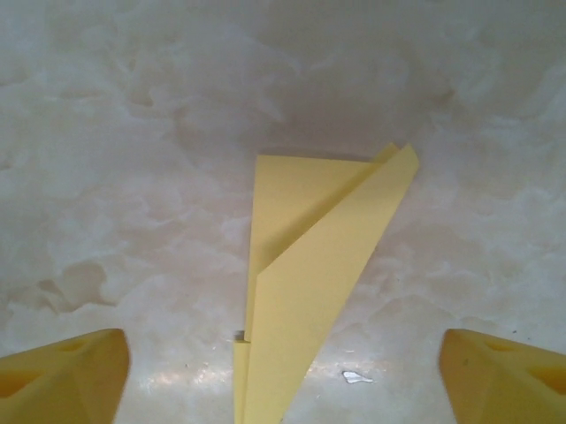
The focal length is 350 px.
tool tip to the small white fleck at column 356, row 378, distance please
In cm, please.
About 11.6 cm.

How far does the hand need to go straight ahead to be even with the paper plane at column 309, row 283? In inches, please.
Around 3.1 in forward.

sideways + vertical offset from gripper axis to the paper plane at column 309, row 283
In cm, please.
Shift 1.4 cm right and 3.8 cm down.

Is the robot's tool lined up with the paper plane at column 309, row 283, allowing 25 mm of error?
Nope.

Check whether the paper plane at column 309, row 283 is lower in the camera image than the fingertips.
Nope.

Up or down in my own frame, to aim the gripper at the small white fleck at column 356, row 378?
The gripper should go down.

